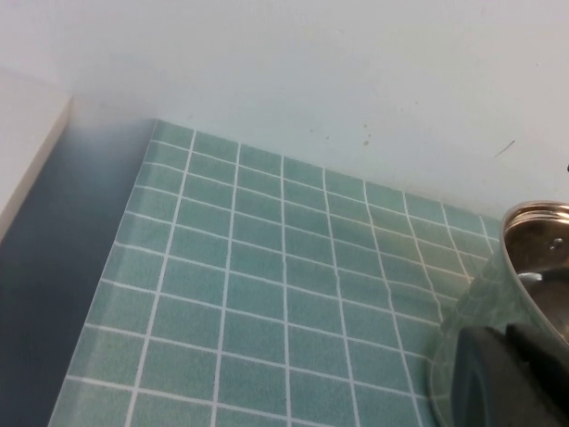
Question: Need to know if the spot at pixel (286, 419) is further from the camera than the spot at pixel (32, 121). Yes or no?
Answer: no

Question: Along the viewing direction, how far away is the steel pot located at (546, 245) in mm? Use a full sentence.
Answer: The z-distance from the camera to the steel pot located at (546, 245) is 476 millimetres.

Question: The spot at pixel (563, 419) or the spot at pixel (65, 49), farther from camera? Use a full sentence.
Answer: Depth comparison of the spot at pixel (563, 419) and the spot at pixel (65, 49): the farther is the spot at pixel (65, 49).

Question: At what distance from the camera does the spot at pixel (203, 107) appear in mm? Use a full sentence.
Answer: From the lens, the spot at pixel (203, 107) is about 580 millimetres away.

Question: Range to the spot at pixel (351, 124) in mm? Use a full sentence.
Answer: Seen from the camera, the spot at pixel (351, 124) lies at a depth of 601 millimetres.

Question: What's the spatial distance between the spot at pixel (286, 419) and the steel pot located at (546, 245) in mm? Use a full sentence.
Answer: From the spot at pixel (286, 419) to the steel pot located at (546, 245) it is 274 millimetres.

